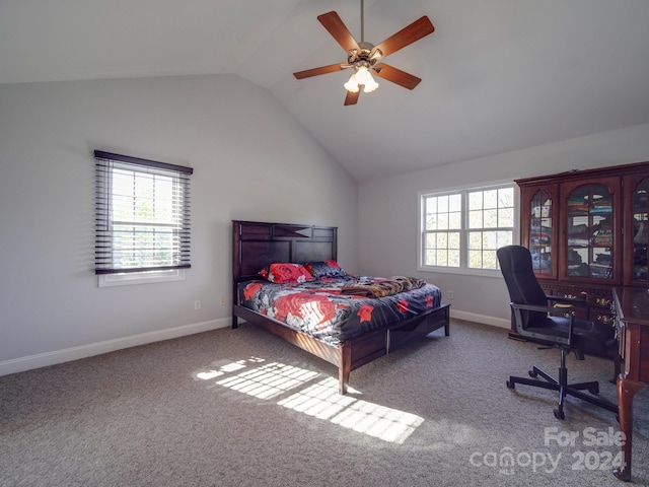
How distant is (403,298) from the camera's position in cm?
285

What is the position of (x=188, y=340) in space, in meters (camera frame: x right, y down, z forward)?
(-1.65, 1.17, 3.38)

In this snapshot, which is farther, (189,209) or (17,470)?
(189,209)

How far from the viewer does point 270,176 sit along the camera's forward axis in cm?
443

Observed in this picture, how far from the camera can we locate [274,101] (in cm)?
447

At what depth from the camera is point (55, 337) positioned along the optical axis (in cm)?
270

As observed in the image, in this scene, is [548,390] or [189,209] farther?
[189,209]

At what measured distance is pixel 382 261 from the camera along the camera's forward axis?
5367mm

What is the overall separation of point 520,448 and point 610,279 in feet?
7.86

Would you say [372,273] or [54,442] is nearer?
[54,442]

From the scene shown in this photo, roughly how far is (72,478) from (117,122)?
10.2 feet

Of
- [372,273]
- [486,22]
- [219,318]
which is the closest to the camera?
[486,22]

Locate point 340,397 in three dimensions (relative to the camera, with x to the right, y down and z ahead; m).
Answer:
(0.12, 1.19, 2.18)

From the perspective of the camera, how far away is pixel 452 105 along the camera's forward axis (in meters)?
3.51

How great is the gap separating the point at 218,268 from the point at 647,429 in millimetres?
4188

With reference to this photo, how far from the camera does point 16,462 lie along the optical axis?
151cm

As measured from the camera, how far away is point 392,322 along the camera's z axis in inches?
105

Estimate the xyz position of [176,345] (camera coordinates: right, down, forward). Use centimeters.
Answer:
(-169, 117, 321)

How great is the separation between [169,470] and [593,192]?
4.41 metres

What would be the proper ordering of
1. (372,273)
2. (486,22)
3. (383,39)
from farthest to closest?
1. (372,273)
2. (383,39)
3. (486,22)

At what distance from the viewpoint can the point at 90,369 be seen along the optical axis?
258 centimetres

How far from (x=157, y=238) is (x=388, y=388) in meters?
3.00

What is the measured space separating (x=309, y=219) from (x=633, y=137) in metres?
4.20
